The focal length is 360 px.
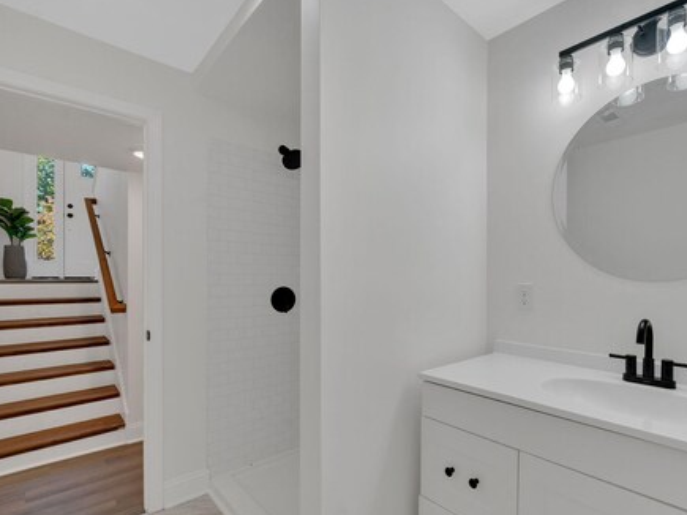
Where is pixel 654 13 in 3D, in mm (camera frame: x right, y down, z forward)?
(1079, -840, 1151)

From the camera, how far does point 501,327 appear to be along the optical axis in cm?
168

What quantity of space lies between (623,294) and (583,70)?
955 millimetres

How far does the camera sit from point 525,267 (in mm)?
1597

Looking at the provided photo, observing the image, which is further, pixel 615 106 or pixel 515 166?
pixel 515 166

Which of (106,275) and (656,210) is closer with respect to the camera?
(656,210)

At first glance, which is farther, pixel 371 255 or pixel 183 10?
pixel 183 10

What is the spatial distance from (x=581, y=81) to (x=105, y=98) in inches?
88.8

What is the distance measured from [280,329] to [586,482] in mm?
2070

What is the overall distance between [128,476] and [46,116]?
2131 mm

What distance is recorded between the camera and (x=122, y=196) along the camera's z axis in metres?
4.30

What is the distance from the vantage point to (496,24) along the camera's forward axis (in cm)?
170

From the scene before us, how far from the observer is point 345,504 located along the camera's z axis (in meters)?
1.19

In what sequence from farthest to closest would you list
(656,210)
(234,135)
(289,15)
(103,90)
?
(234,135), (103,90), (289,15), (656,210)

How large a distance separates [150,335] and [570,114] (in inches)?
92.3

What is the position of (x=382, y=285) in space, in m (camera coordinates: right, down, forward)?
(0.16, 0.11, 1.33)

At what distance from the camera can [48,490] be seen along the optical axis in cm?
230

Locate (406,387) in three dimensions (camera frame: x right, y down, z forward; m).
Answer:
(0.26, 0.52, 1.38)

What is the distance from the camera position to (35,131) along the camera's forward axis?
235 cm

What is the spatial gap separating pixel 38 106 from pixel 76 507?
2.09 meters

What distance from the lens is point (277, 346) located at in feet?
8.53

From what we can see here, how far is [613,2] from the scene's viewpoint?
1355 millimetres

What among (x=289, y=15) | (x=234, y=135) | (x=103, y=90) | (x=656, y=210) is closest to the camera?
(x=656, y=210)
